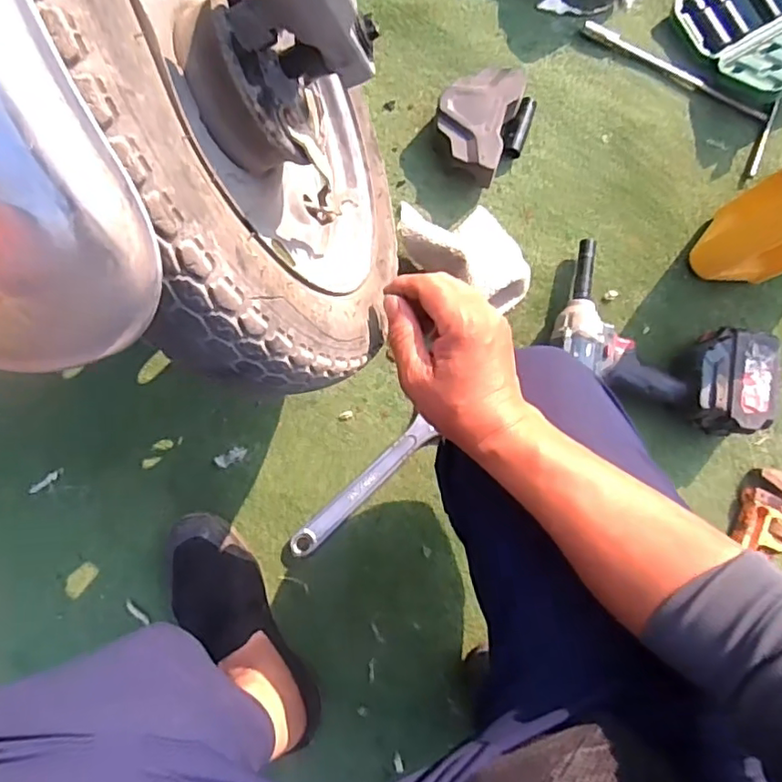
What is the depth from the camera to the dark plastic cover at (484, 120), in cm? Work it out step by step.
Edge pixels: (519, 68), (477, 184)
Real span across the view: about 15.4 cm
Span in the image = sqrt((519 - 477)^2 + (184 - 68)^2) = 123 px
Focal length: about 590 px
Distance from the camera = focal length * real span / span in the image = 590 * 15.4 / 123 = 73.9 cm
